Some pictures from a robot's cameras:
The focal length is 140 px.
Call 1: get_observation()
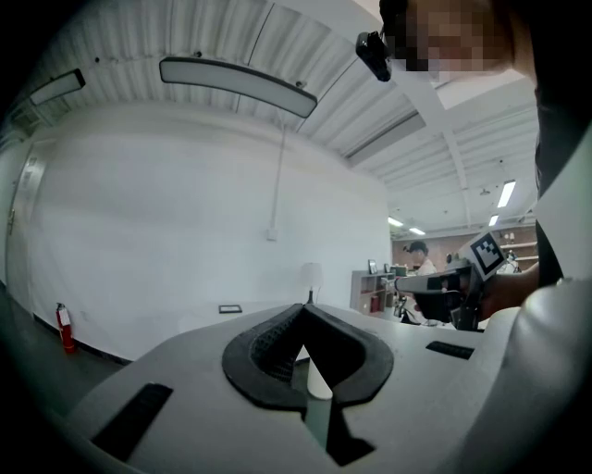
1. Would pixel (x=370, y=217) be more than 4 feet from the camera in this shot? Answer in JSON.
{"result": true}
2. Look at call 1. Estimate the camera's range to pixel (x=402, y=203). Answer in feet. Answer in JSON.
{"result_ft": 9.1}
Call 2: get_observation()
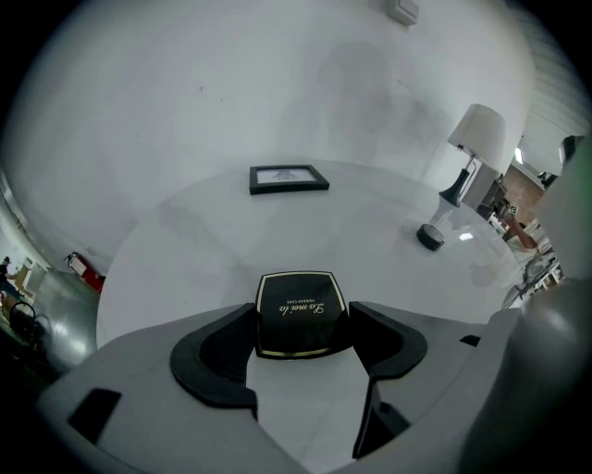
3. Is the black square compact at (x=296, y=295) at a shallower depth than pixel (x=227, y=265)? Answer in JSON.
{"result": true}
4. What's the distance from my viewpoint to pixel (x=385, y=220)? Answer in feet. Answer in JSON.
{"result_ft": 0.7}
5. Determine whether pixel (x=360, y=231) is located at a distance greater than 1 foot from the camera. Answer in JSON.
{"result": false}
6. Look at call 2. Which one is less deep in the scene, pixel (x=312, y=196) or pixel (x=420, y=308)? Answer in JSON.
{"result": "pixel (x=420, y=308)"}
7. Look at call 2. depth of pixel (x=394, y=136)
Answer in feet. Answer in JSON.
{"result_ft": 1.2}
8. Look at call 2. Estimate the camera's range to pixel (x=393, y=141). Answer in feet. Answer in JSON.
{"result_ft": 1.3}
